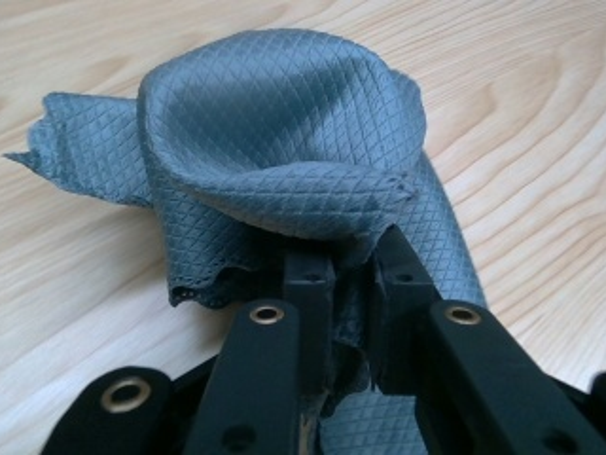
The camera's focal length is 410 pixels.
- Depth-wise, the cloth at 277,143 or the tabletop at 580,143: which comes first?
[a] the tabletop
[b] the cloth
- b
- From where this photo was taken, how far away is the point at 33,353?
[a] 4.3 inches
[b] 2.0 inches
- a
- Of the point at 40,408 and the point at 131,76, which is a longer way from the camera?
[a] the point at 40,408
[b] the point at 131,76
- b
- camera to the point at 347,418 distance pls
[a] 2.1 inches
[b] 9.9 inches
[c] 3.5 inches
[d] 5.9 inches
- c
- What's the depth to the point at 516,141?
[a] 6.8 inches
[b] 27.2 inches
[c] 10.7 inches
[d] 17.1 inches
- a
